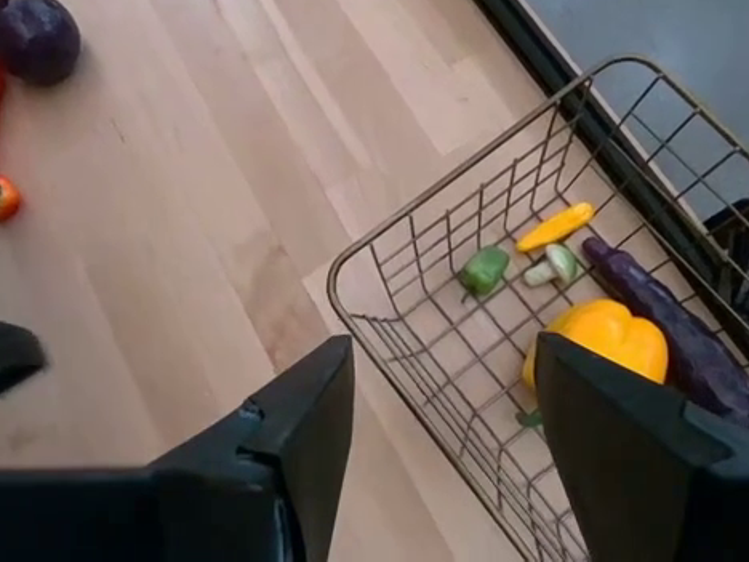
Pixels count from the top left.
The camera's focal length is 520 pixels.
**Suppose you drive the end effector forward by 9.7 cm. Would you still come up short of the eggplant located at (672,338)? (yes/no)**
Yes.

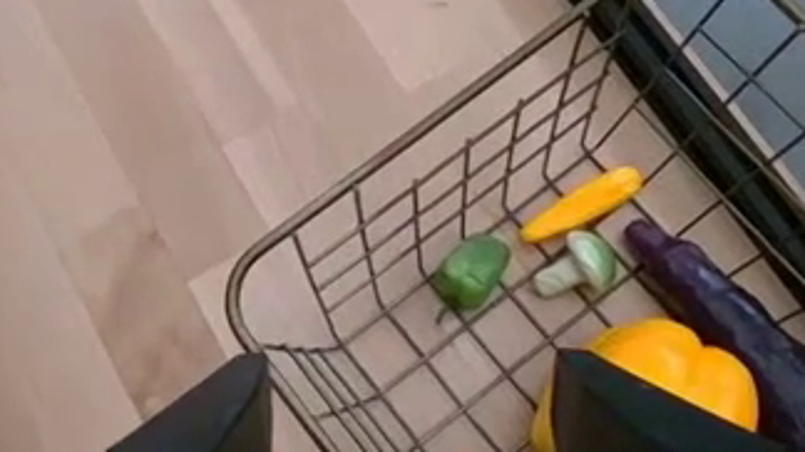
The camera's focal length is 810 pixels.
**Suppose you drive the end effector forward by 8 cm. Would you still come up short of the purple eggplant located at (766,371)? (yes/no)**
Yes.

